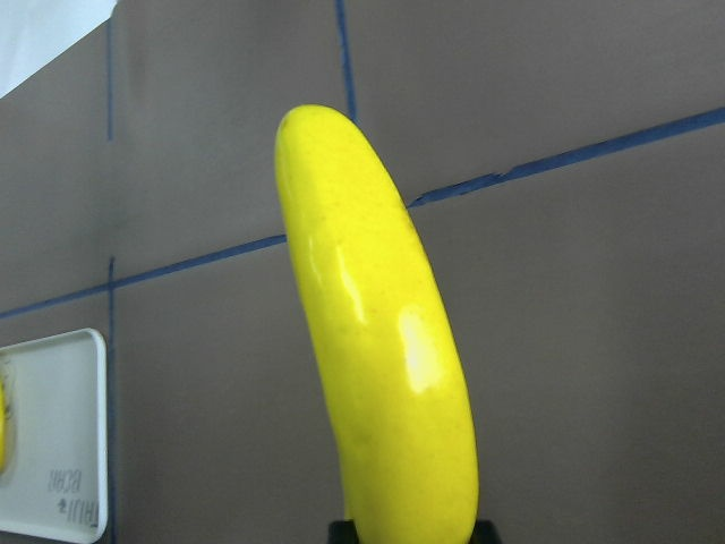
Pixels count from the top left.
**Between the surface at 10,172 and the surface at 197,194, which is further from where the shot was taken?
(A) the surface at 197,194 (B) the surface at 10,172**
B

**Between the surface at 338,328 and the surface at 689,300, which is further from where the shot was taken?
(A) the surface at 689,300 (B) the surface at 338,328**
A

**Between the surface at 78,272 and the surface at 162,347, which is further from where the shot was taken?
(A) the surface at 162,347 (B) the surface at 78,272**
B

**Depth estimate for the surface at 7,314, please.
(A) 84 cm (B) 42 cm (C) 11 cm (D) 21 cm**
A

